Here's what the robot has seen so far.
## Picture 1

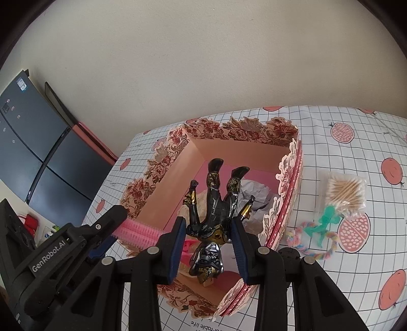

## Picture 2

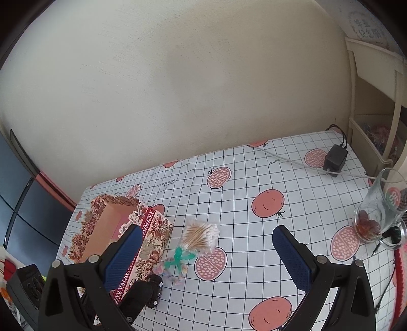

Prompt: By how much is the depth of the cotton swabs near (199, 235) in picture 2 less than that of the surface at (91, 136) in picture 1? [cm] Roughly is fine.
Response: 93

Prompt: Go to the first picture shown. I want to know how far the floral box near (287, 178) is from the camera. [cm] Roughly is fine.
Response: 14

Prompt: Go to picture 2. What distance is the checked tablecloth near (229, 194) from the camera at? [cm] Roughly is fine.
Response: 36

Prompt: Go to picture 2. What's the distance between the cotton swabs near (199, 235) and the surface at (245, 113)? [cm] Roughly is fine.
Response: 36

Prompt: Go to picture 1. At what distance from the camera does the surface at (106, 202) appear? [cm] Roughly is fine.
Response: 53

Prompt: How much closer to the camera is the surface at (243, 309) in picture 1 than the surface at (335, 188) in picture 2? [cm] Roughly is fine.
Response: 8

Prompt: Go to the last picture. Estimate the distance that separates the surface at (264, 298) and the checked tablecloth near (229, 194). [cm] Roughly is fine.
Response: 24

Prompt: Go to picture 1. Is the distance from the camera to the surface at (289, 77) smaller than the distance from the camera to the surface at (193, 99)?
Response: yes

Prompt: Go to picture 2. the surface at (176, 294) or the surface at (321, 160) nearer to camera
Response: surface at (176, 294)

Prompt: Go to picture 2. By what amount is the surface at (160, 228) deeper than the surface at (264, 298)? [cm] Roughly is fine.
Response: 13

